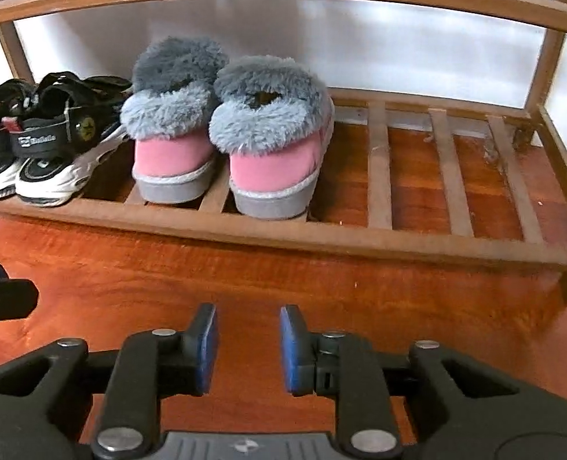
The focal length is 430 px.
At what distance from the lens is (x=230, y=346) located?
1.105 feet

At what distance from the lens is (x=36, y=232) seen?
1.360 ft

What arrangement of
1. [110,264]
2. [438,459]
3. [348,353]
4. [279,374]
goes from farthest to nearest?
1. [110,264]
2. [279,374]
3. [348,353]
4. [438,459]

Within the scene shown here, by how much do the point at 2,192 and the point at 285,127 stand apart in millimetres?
287

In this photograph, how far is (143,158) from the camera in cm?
33.8

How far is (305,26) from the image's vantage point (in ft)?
1.398

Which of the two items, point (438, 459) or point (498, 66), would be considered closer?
point (438, 459)

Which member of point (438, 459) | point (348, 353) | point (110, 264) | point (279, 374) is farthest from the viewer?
point (110, 264)

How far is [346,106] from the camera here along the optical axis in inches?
18.59

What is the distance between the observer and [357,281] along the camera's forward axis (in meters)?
0.375

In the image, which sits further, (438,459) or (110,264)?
(110,264)

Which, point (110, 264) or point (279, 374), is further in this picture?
point (110, 264)

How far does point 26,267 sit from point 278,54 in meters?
0.357

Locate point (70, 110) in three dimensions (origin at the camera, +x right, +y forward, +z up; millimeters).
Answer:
(-189, 341, 106)

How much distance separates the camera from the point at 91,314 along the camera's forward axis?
0.353 m

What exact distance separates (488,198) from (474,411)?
416 mm

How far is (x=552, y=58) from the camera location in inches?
15.01

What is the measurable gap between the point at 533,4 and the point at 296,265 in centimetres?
28.5

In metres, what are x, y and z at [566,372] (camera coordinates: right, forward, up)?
(0.251, 0.304, -0.127)

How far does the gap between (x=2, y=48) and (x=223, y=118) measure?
43.4cm

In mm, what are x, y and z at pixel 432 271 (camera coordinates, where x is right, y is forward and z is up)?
(138, 379, -38)

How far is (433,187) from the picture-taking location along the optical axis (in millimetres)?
436

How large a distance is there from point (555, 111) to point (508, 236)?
0.200 metres
